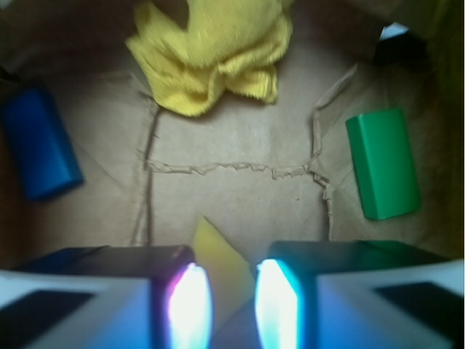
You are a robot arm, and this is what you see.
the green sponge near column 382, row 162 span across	3 cm.
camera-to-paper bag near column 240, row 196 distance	15 cm.
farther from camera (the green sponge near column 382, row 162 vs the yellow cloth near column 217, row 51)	The green sponge.
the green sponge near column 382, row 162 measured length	6 cm.
